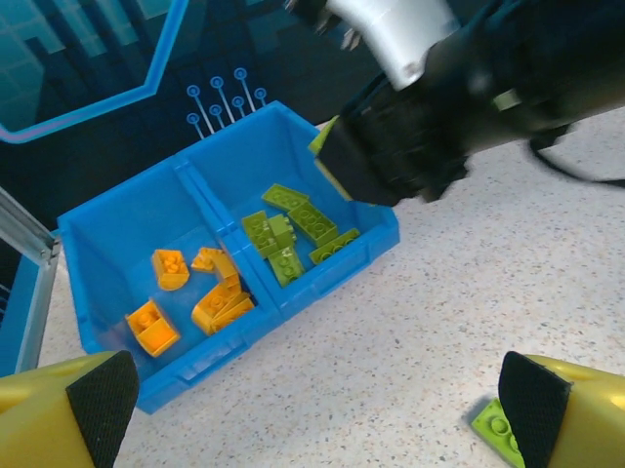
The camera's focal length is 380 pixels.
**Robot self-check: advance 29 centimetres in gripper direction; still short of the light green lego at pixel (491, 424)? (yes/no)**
no

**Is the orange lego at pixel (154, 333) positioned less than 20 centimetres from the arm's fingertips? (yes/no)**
no

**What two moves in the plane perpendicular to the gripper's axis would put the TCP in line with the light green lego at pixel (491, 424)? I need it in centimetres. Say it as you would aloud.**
right fourteen centimetres, down twenty centimetres

